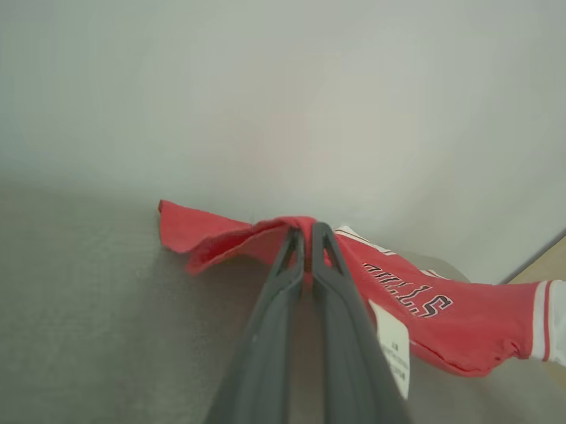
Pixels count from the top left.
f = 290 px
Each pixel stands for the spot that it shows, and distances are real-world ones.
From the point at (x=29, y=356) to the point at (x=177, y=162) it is 31cm.
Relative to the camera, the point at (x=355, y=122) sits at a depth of 50cm.
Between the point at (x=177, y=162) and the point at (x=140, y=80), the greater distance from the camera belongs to the point at (x=177, y=162).
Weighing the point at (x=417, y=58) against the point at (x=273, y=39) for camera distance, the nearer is the point at (x=273, y=39).
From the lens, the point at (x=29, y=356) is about 19cm away.
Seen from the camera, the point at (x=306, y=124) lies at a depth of 48cm.
